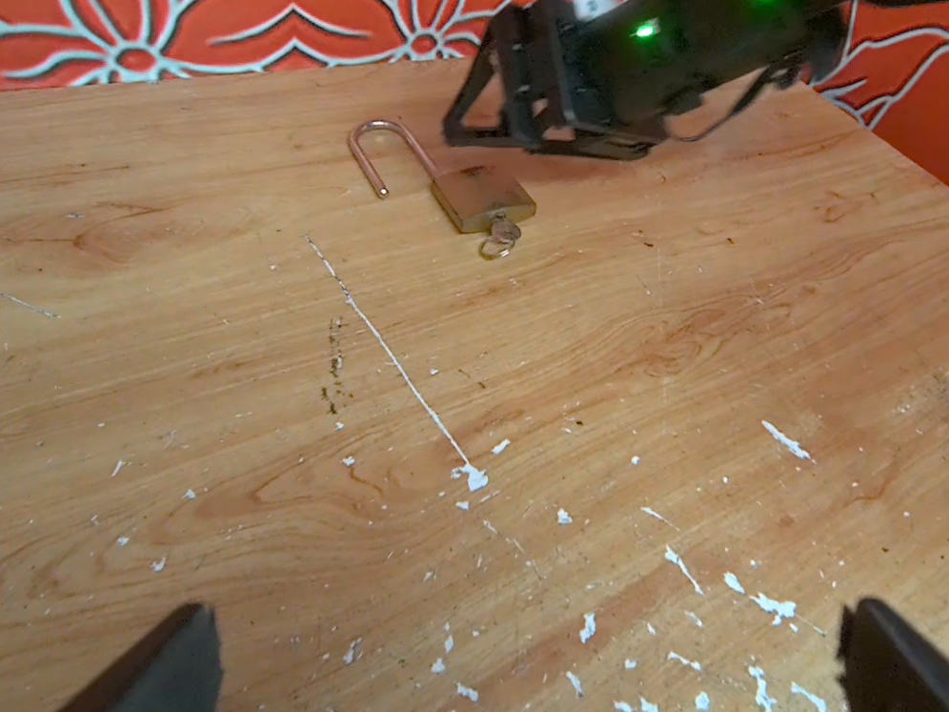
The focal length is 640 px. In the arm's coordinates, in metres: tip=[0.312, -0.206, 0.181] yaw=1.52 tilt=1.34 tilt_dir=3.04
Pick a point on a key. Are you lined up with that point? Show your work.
Key: pixel (499, 230)
Where the gripper would land if lowered vertically: below the image
Error right in the image ≈ 0.017 m
Error up in the image ≈ 0.290 m
Image right, in the arm's axes = (cos(yaw), sin(yaw)) = (cos(1.52), sin(1.52)) = (0.051, 0.999)
Image up, in the arm's axes = (-sin(yaw), cos(yaw)) = (-0.999, 0.051)
Move = error right · image right + error up · image up = 0.017 · (0.051, 0.999) + 0.290 · (-0.999, 0.051) = (-0.289, 0.032) m
Goal = tip + move = (0.312, -0.206) + (-0.289, 0.032) = (0.023, -0.174) m
Distance to move = √((-0.289)² + 0.032²) = 0.291 m
Lined up (within 0.02 m)? 0.291 ≥ 0.02, so no
